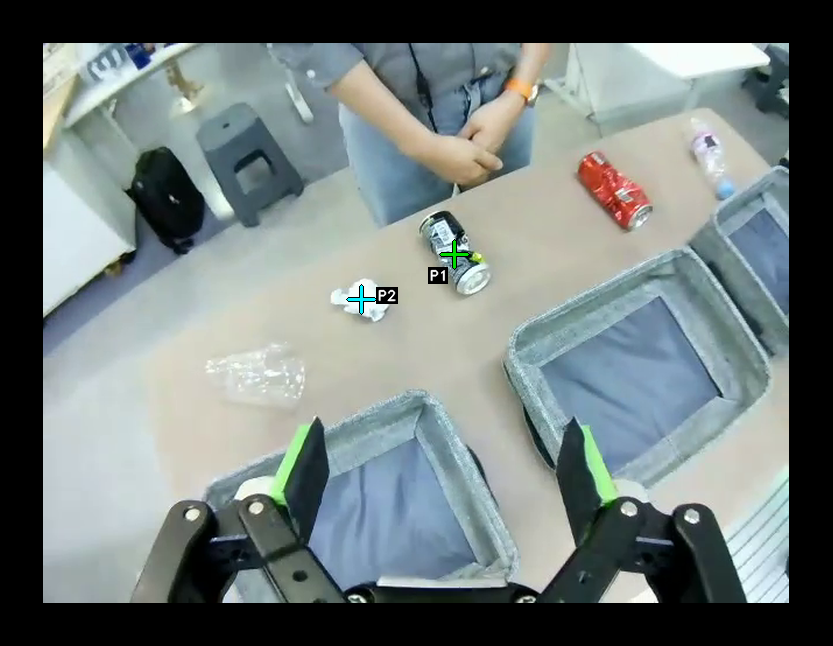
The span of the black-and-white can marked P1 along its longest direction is one hundred nineteen millimetres.
